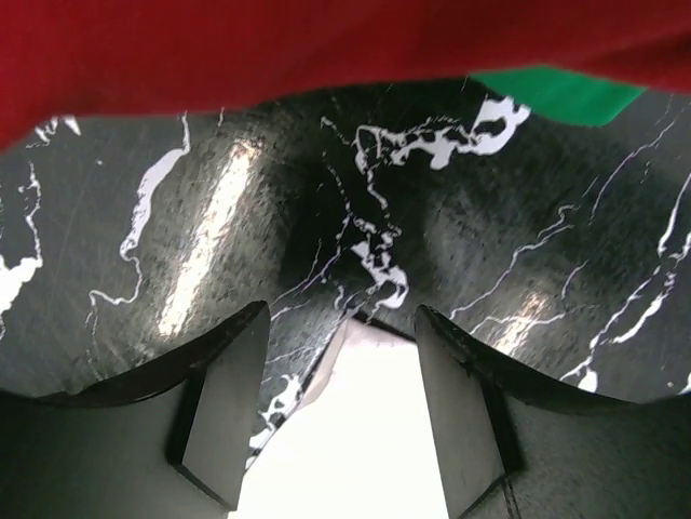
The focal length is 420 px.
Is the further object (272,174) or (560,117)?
(272,174)

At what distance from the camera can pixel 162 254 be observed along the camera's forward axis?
16.1 centimetres

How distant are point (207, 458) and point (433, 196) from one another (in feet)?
0.37

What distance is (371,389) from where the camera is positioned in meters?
0.18

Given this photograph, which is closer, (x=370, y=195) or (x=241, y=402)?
(x=241, y=402)

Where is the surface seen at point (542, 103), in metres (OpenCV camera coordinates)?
(0.050, -0.041, 0.108)

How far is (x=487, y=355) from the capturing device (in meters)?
0.10

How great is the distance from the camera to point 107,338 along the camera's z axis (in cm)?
17.2

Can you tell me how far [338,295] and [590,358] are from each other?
0.11 metres

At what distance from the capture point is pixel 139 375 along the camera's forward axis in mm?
83

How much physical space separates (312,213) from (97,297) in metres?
0.09

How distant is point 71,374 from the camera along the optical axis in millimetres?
176

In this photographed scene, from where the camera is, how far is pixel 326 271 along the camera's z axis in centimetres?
16.5

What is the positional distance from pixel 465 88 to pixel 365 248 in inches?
2.63

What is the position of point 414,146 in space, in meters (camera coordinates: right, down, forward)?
(0.024, -0.042, 0.151)

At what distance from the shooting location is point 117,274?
6.43 inches

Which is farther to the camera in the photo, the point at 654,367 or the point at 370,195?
the point at 654,367
